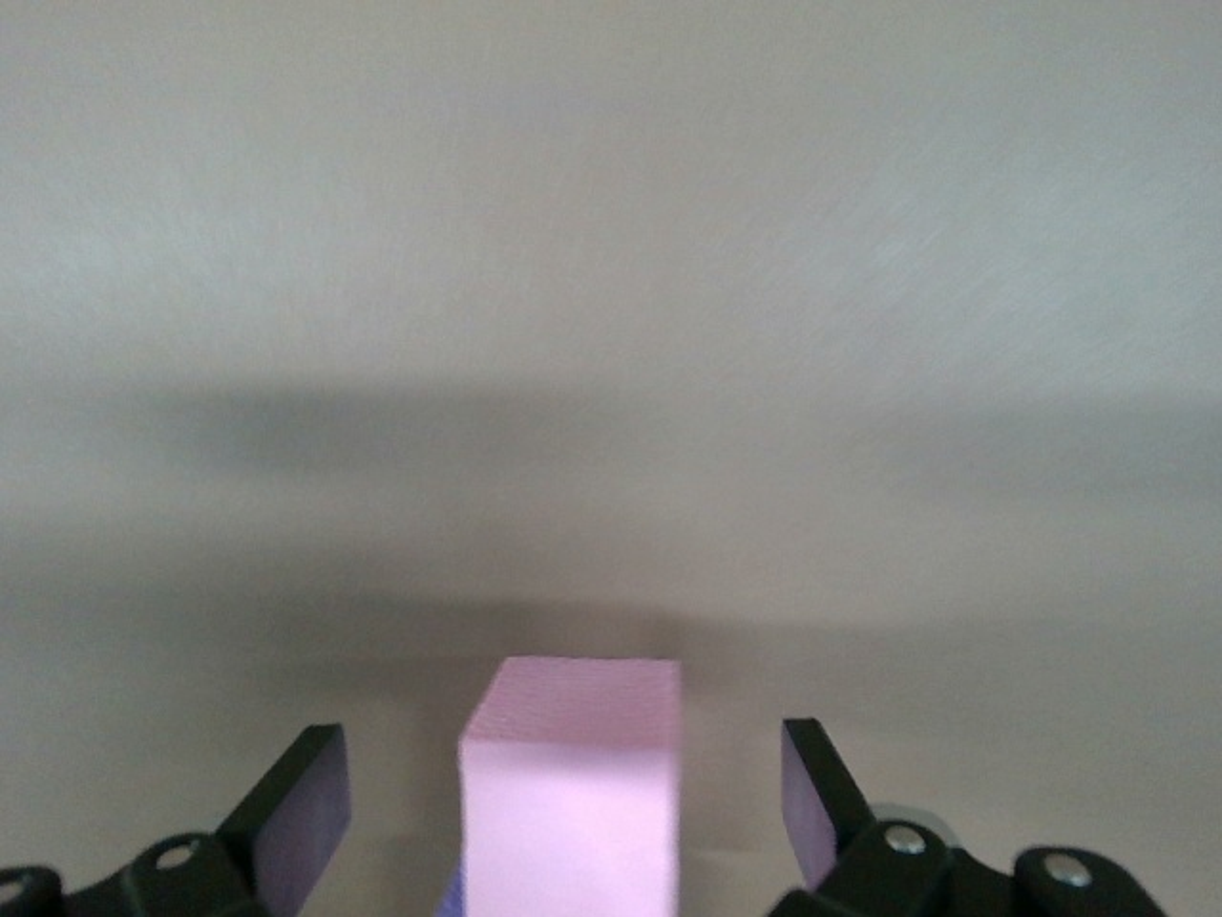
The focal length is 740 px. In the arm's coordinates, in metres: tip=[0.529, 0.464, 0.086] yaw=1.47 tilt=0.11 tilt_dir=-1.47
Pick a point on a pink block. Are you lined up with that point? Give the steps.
Pink block: pixel (569, 772)
Where the gripper would land: (609, 601)
Error right in the image ≈ -0.003 m
Error up in the image ≈ -0.018 m
Image right, in the arm's axes = (cos(yaw), sin(yaw)) = (cos(1.47), sin(1.47)) = (0.101, 0.995)
Image up, in the arm's axes = (-sin(yaw), cos(yaw)) = (-0.995, 0.101)
Move = error right * image right + error up * image up = -0.003 * (0.101, 0.995) + (-0.018) * (-0.995, 0.101) = (0.018, -0.005) m
Goal = tip + move = (0.529, 0.464) + (0.018, -0.005) = (0.547, 0.459) m
Length of the move = sqrt(0.018^2 + (-0.005)^2) = 0.019 m
Lined up (within 0.02 m)? 0.019 < 0.02, so yes
